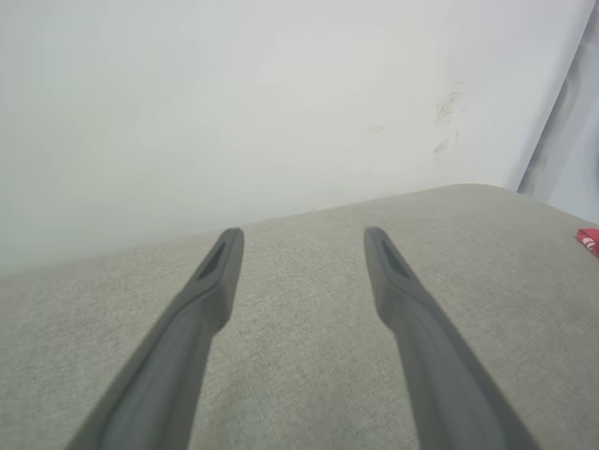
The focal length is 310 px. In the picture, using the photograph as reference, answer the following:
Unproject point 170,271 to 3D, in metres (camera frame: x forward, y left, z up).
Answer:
(0.274, 0.113, -0.040)

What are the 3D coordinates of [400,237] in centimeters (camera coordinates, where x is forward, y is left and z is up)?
(33.5, -11.2, -1.4)

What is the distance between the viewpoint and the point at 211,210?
49.4cm

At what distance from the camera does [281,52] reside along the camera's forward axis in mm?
434

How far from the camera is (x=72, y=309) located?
22.8 cm

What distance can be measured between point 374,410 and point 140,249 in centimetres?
25.7

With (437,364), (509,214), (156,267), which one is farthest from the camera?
(509,214)

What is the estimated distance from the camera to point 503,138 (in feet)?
2.610

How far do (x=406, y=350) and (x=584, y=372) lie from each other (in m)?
0.219

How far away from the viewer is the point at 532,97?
2.526 ft

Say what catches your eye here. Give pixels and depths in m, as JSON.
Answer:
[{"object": "wall", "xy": [166, 94], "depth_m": 0.390}]

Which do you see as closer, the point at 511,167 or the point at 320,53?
the point at 320,53

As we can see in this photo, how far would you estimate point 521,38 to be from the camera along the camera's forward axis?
654 mm

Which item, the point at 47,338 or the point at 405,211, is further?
the point at 405,211

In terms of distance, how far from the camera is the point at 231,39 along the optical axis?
0.395 m

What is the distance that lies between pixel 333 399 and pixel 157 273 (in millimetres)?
180

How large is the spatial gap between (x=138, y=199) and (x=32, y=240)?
13.3 centimetres

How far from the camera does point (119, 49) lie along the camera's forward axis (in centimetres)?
34.5
